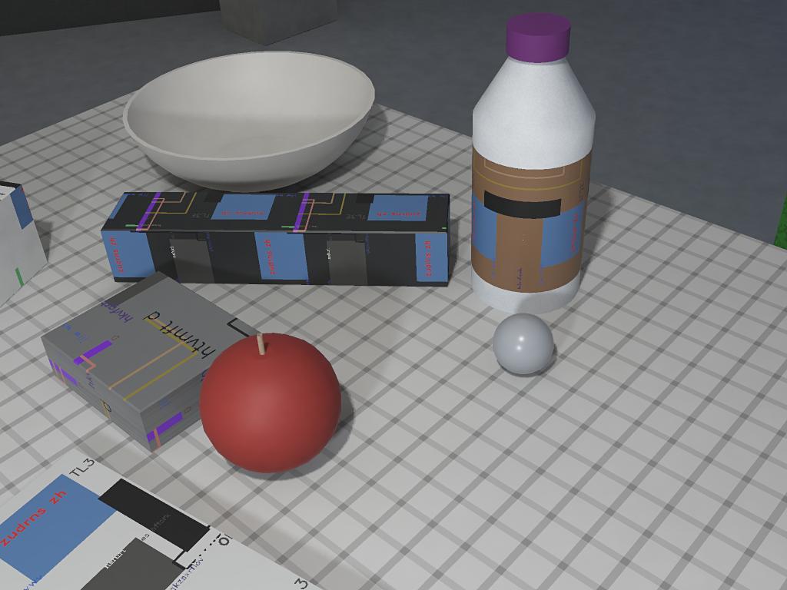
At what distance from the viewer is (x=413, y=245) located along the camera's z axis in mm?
501

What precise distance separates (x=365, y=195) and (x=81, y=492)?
0.757ft

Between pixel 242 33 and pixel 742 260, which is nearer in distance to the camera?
pixel 742 260

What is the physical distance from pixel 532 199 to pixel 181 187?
0.28 metres

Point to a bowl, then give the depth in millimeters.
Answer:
(250,118), 679 millimeters

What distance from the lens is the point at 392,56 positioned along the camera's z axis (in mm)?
3118

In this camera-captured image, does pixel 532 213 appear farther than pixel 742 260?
No

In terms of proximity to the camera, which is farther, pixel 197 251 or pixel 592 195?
pixel 592 195

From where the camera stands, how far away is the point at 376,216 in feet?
1.67

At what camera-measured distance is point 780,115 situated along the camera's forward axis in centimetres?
264.3

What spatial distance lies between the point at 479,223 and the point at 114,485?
0.22 meters

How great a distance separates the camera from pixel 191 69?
0.67 m

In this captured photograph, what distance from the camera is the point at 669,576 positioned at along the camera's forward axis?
1.175 feet

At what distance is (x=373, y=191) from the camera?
605mm

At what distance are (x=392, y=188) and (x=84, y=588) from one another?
13.26 inches

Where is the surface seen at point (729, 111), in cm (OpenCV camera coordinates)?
(99.3, -54.3, 268.1)

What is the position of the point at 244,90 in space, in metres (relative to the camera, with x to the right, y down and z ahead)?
(-0.112, -0.154, 0.682)

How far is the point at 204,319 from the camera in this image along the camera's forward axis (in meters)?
0.46
